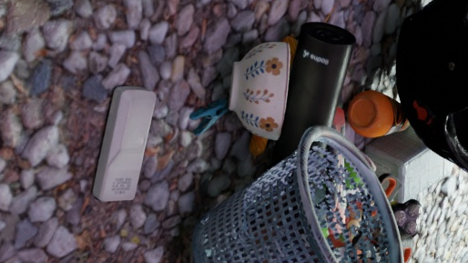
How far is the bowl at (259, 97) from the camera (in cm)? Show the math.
Opposite edges: (266, 42), (255, 136)
Real size across the view ≈ 11.0 cm
Size in the image = sqrt((266 - 255)^2 + (136 - 42)^2) = 95 px
Focal length ≈ 840 px
Depth = focal length * real size / size in the image = 840 * 11.0 / 95 = 97.3 cm
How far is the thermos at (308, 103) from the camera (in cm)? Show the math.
Opposite edges: (314, 21), (274, 167)
Real size across the view ≈ 19.2 cm
Size in the image = sqrt((314 - 274)^2 + (167 - 21)^2) = 151 px
Depth = focal length * real size / size in the image = 840 * 19.2 / 151 = 106.8 cm
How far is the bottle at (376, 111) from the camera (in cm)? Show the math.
Opposite edges: (346, 120), (406, 120)
Real size across the view ≈ 8.8 cm
Size in the image = 406 - 346 = 60 px
Depth = focal length * real size / size in the image = 840 * 8.8 / 60 = 123.2 cm
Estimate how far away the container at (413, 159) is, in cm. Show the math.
Opposite edges: (384, 136), (420, 200)
Real size across the view ≈ 11.4 cm
Size in the image = sqrt((420 - 384)^2 + (200 - 136)^2) = 73 px
Depth = focal length * real size / size in the image = 840 * 11.4 / 73 = 131.2 cm
